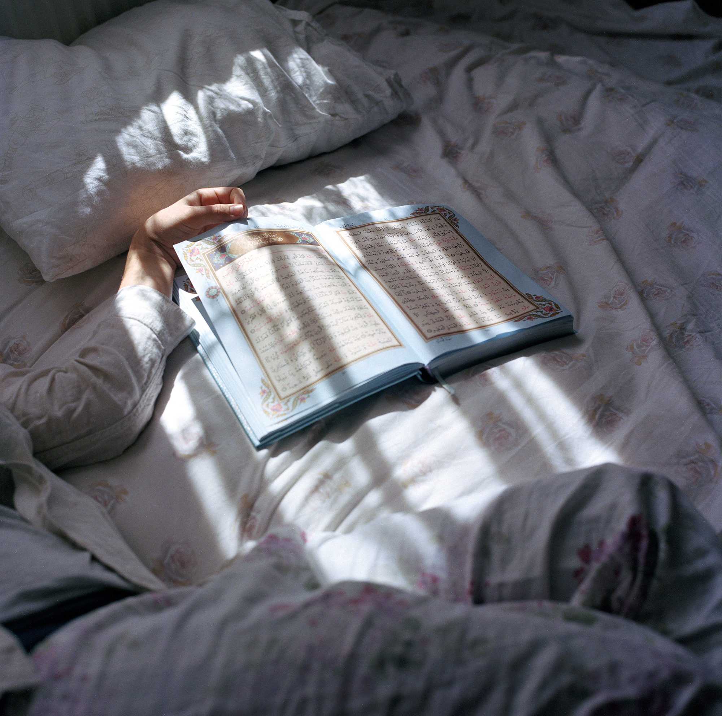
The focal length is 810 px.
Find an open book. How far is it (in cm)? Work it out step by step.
Position in the image: (351, 310)
Edge pixels: (198, 324), (541, 289)
Size in the image = √((541 - 198)² + (324 - 289)²) = 345 px
Physical size ≈ 34.0 cm
Depth = focal length × physical size / size in the image = 810 × 34.0 / 345 = 79.8 cm
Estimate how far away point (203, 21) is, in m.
1.000
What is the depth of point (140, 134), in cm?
87.5
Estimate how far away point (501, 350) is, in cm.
79.4
